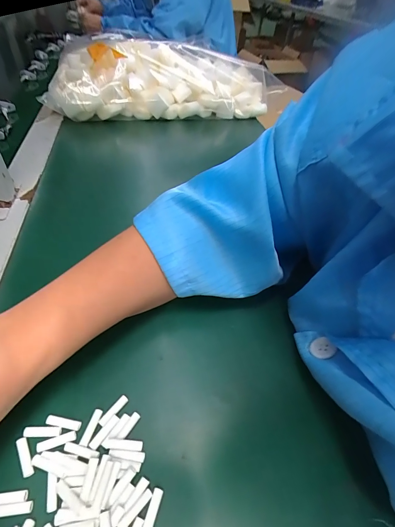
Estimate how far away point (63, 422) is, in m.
0.191
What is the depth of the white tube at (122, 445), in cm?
18.4
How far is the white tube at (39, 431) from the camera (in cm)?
18.9
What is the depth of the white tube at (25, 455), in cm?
17.8
